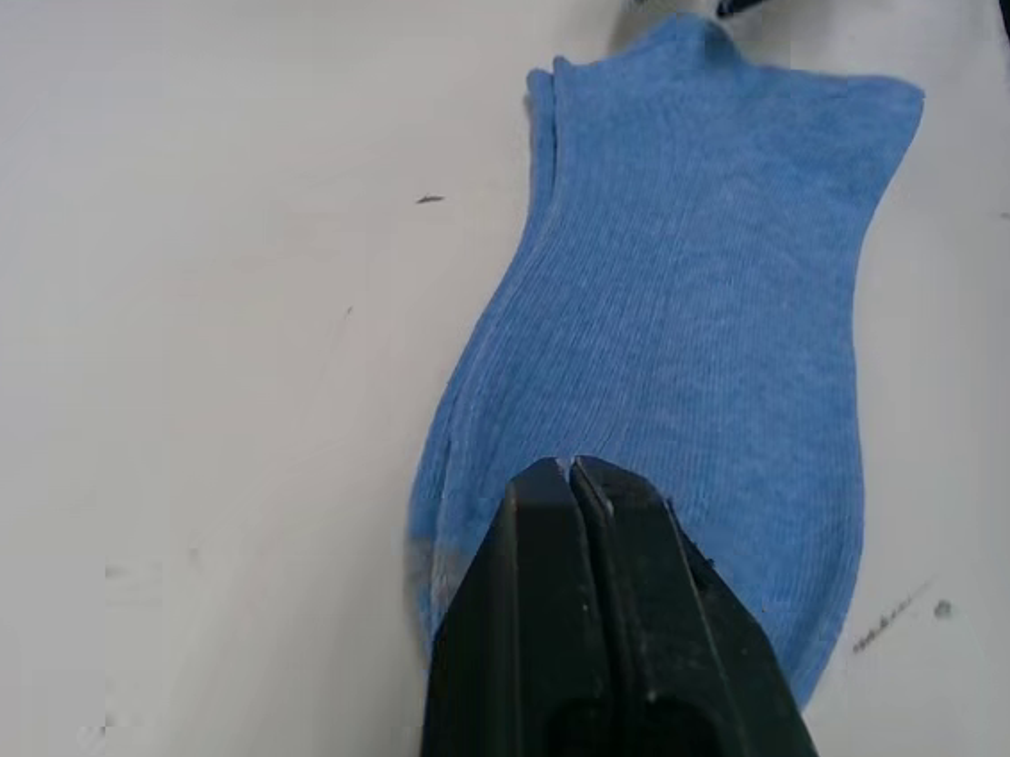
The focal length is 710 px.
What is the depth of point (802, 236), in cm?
16.7
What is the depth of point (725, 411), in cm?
13.1
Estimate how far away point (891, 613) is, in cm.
12.3
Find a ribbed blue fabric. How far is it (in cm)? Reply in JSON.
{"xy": [666, 336], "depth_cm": 14.1}
